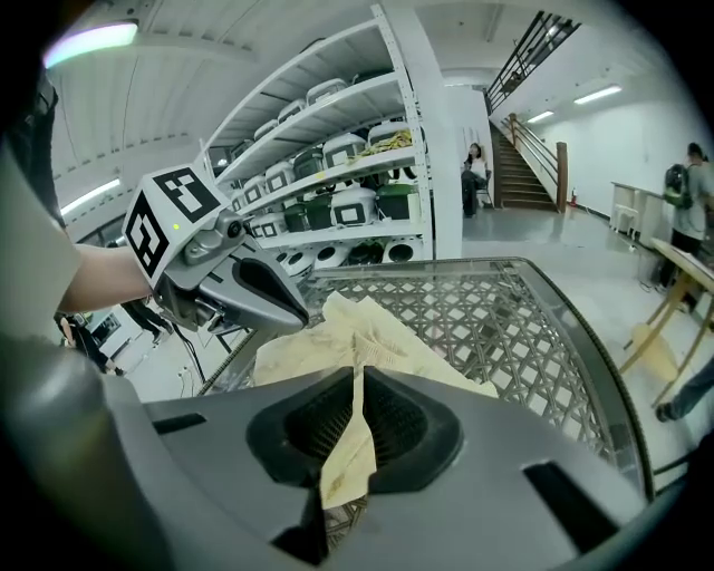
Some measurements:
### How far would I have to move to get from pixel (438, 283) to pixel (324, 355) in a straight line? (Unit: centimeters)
About 27.5 centimeters.

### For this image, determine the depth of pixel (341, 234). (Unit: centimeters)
114.7 centimeters.

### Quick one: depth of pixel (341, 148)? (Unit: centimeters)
96.8 centimeters or so.

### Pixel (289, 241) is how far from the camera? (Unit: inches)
55.1 inches.

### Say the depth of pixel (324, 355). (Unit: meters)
Roughly 0.224 meters from the viewpoint.

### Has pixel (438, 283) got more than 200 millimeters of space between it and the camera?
Yep

